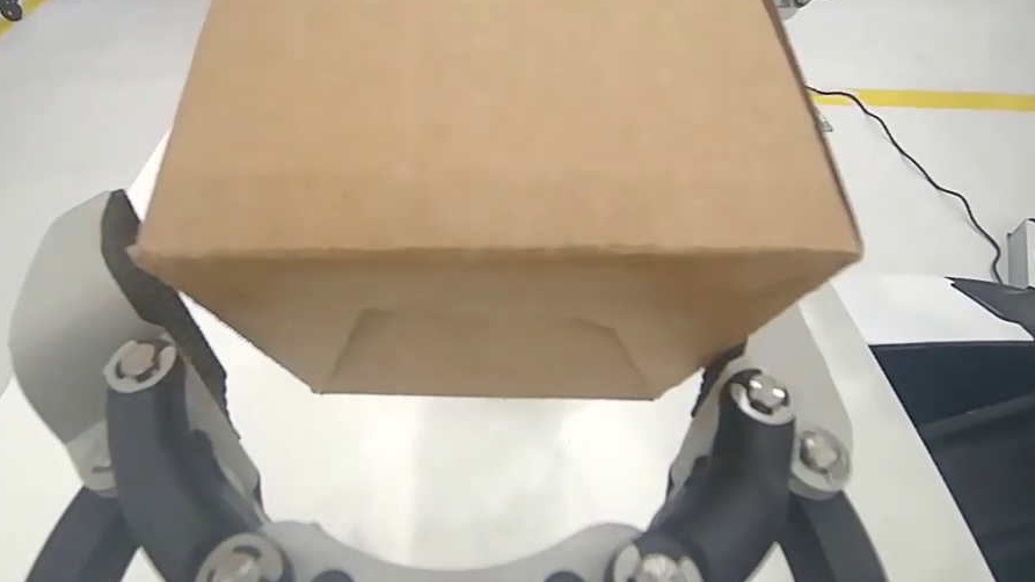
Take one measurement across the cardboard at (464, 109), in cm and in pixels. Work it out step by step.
Real size ≈ 8.2 cm
Edge pixels: (178, 112), (809, 106)
Size in the image = √((809 - 178)² + (112 - 106)²) = 631 px
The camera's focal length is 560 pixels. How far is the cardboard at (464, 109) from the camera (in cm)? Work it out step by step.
Distance = focal length × real size / size in the image = 560 × 8.2 / 631 = 7.3 cm
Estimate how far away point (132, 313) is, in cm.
8.1
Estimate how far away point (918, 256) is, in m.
1.30
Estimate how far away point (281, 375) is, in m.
0.37
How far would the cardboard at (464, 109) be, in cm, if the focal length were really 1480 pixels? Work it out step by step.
Distance = focal length × real size / size in the image = 1480 × 8.2 / 631 = 19.2 cm
